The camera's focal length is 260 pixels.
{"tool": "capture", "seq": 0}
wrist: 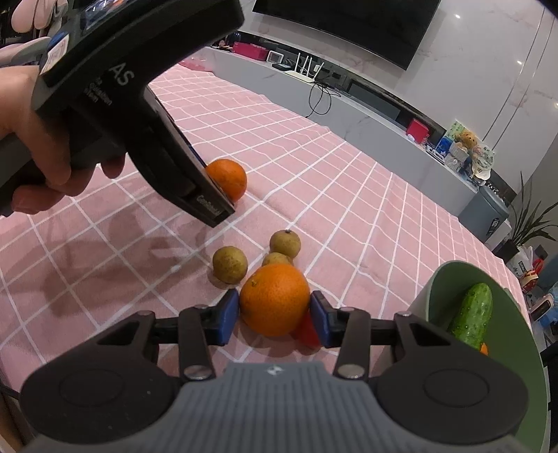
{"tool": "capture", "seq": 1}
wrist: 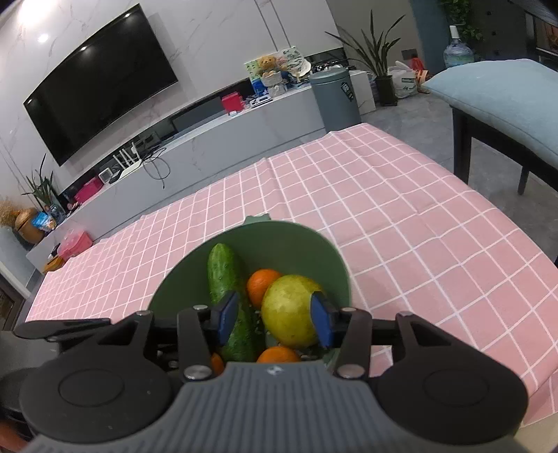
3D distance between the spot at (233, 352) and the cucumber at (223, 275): 7.6 centimeters
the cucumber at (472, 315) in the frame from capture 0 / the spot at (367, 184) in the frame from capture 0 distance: 27.8 centimeters
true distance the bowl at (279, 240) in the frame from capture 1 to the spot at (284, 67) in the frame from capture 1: 170.5 centimeters
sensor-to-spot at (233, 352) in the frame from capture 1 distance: 21.2 centimeters
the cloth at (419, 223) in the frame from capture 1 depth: 29.6 centimeters
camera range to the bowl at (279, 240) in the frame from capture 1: 26.8 centimeters
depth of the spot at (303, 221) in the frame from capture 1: 37.9 centimeters
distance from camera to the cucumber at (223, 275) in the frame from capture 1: 25.3 centimeters
